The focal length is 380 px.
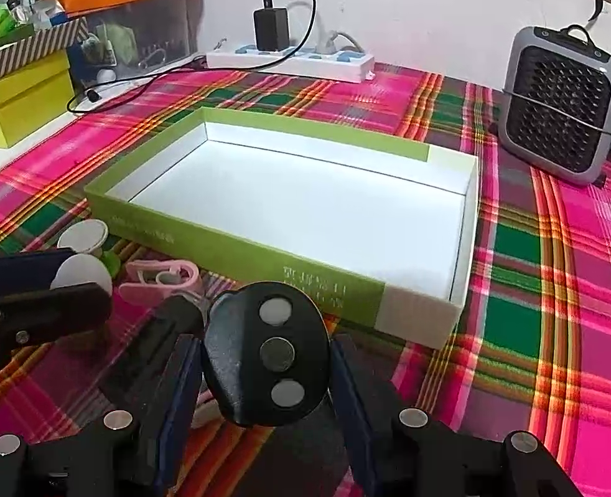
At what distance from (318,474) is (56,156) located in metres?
0.407

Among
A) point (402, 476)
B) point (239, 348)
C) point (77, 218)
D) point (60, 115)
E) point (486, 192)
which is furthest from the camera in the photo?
point (60, 115)

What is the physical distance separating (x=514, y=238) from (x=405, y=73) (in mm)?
376

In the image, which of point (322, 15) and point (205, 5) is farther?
point (205, 5)

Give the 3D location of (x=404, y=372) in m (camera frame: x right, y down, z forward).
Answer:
(0.049, 0.059, 0.175)

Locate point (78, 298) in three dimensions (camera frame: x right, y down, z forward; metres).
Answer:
(-0.081, 0.018, 0.120)

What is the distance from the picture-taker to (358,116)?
0.392 meters

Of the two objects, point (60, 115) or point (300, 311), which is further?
point (60, 115)

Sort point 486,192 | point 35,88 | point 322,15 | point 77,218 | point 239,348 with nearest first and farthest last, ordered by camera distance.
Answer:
point 239,348, point 77,218, point 486,192, point 35,88, point 322,15

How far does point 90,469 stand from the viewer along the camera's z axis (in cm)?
5.6

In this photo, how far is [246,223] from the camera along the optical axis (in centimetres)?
25.5

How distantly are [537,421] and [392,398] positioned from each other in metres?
0.121

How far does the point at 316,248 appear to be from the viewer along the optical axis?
236 millimetres

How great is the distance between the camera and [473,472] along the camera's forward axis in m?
0.065

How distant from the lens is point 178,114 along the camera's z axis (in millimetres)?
408

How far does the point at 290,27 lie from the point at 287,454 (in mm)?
640

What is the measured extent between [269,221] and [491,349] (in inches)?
6.38

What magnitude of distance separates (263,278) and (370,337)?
2.51 inches

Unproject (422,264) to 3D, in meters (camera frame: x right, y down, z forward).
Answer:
(0.072, 0.010, 0.226)

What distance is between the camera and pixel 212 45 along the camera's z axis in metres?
0.663

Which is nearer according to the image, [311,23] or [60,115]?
[60,115]

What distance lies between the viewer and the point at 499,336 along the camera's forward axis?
18.7 centimetres

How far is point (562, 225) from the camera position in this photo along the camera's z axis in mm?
257
